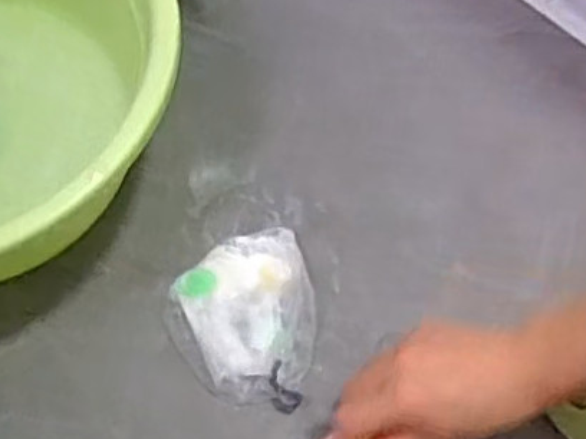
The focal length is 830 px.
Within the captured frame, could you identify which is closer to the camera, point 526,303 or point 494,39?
point 526,303

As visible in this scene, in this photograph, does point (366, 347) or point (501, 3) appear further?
point (501, 3)

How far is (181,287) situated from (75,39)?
0.27 metres

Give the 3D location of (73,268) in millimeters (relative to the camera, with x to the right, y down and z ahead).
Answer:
(-174, 40, 649)

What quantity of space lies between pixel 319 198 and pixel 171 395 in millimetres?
204

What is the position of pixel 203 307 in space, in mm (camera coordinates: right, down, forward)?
(-66, 65, 605)

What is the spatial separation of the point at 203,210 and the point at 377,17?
0.831 ft

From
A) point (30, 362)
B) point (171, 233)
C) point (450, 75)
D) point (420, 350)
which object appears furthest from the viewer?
point (450, 75)

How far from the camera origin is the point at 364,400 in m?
0.50

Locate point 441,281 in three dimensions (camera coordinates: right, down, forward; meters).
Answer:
(0.116, 0.050, 0.656)

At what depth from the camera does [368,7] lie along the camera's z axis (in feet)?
2.61

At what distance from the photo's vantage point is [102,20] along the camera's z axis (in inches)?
29.64

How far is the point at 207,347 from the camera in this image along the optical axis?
1.970 feet

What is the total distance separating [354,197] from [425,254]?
76 mm

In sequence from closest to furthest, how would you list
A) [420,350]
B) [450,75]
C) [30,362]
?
[420,350], [30,362], [450,75]

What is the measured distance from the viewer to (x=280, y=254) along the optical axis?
644 millimetres

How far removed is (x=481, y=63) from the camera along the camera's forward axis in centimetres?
76.5

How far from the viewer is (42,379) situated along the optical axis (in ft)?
1.95

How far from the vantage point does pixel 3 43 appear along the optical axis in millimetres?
732

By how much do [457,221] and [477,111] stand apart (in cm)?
10.9

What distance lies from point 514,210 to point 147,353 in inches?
12.53

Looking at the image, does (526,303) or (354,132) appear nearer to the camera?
(526,303)

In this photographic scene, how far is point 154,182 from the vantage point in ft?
2.27
